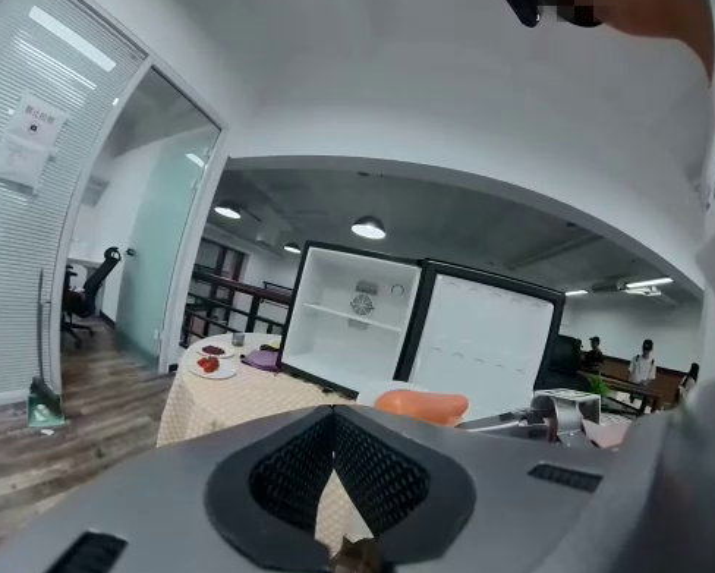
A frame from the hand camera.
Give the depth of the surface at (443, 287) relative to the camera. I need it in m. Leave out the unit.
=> 0.55
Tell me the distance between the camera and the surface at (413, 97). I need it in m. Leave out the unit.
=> 1.49
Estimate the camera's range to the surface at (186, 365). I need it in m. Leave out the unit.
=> 0.51
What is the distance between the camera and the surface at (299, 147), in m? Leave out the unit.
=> 1.63
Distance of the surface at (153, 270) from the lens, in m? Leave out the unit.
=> 1.52
